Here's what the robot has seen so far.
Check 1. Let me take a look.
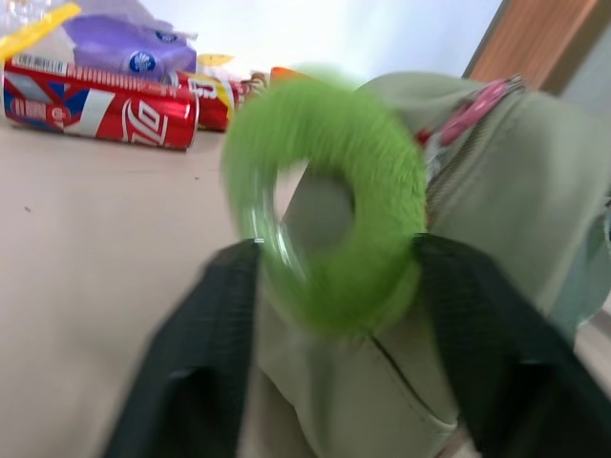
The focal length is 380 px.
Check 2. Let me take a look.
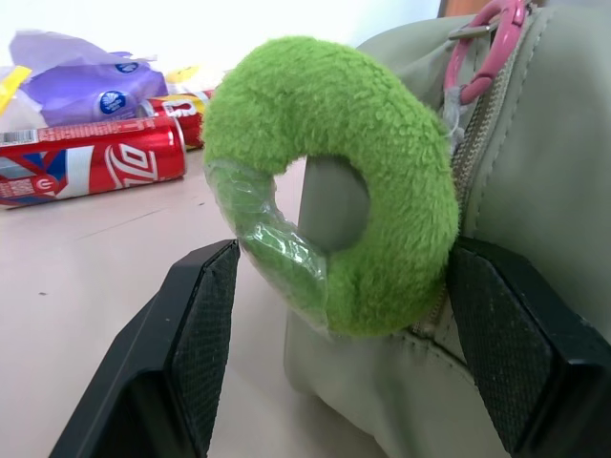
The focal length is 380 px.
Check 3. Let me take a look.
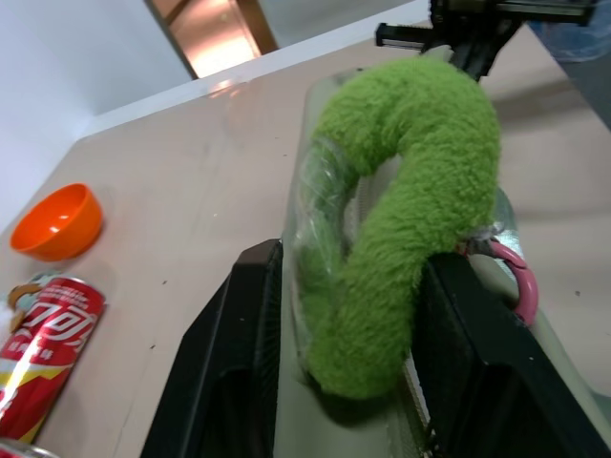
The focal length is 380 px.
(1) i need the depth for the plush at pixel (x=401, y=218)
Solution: 75 millimeters.
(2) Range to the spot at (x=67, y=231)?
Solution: 426 millimeters.
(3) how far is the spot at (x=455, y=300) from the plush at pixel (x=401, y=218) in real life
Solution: 19 millimeters.
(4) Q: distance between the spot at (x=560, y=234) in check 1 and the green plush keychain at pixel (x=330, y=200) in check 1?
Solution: 62 millimeters.
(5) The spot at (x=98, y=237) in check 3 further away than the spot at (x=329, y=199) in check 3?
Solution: Yes.
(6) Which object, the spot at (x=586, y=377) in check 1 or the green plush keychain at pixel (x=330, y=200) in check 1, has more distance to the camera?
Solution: The green plush keychain at pixel (x=330, y=200) in check 1.
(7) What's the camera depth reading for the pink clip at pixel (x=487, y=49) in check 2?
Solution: 89 millimeters.
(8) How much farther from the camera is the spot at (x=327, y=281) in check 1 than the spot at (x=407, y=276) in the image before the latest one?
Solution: 21 millimeters.
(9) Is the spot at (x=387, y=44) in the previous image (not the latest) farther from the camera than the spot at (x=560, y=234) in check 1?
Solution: Yes.
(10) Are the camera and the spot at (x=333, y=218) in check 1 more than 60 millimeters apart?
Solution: Yes.
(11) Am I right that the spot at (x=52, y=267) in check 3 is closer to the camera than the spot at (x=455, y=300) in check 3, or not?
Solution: No.
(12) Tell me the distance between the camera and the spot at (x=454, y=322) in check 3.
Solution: 61 millimeters.
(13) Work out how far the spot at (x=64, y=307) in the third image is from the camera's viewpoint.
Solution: 331 millimeters.
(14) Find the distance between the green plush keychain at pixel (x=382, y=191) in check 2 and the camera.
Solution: 89 millimeters.
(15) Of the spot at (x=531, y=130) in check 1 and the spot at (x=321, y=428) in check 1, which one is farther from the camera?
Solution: The spot at (x=321, y=428) in check 1.
